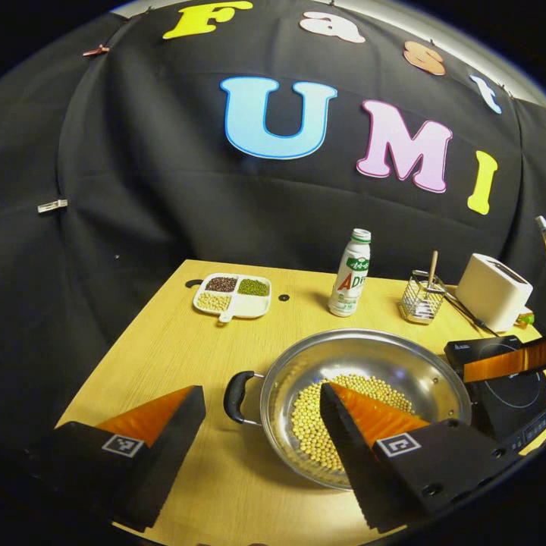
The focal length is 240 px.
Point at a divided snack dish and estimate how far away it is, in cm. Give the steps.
Pixel: (217, 300)
Opposite edges: (194, 294), (270, 301)
Size in pixels = sqrt((270 - 194)^2 + (301 - 294)^2) = 76 px
True size ≈ 16.4 cm
Depth = focal length * true size / size in pixels = 240 * 16.4 / 76 = 51.8 cm
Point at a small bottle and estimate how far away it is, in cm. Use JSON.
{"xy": [355, 260], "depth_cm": 44.6}
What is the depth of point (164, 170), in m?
0.601
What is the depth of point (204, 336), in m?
0.416
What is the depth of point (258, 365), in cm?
36.5
